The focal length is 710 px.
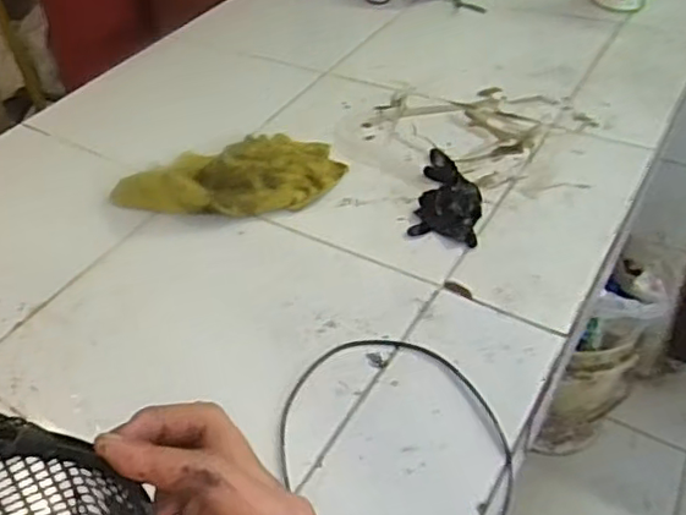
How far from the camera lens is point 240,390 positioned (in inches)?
30.16

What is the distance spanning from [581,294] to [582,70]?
1.997 feet

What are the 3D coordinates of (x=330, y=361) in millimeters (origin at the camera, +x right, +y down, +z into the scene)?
(-17, 113, 799)

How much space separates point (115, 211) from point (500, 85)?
29.01 inches

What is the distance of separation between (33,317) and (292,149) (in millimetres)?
467

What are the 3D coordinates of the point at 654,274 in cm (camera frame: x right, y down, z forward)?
(64.5, 2.8, 162.4)

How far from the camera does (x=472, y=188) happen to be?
3.293 ft

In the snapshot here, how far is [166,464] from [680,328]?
201.0 cm

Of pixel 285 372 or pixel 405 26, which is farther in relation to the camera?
pixel 405 26

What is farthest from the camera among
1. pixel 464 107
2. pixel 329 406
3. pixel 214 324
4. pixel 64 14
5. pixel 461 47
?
pixel 64 14

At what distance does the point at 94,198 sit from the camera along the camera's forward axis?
1.058 meters

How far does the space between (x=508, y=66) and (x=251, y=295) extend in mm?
756

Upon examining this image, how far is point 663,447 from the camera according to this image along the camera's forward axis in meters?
1.903

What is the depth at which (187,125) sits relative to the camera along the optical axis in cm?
122.6

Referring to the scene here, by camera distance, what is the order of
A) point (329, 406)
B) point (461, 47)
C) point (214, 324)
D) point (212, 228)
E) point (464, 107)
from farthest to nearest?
point (461, 47), point (464, 107), point (212, 228), point (214, 324), point (329, 406)

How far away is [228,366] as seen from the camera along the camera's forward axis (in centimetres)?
79.3

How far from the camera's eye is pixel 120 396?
758mm

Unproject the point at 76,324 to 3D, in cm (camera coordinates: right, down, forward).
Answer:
(-32.9, 8.5, 84.7)

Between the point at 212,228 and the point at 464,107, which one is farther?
the point at 464,107

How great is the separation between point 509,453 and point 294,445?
20.1 centimetres

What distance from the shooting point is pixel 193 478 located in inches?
11.12

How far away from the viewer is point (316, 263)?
925mm
